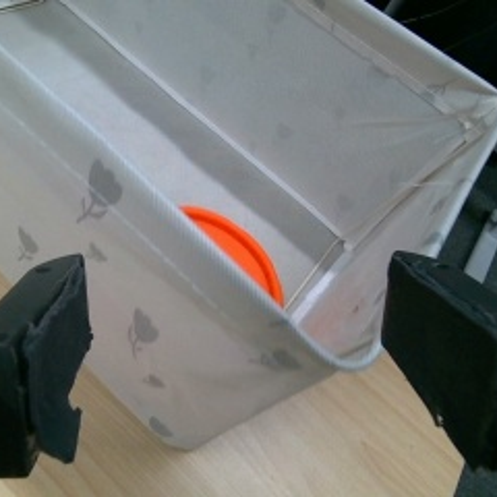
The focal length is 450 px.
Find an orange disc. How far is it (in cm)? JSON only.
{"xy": [226, 232], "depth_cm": 41.3}
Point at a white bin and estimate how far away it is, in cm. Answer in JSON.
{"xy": [181, 129], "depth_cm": 47.0}
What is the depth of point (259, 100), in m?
0.439
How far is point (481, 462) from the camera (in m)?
0.071
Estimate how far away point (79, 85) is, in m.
0.462
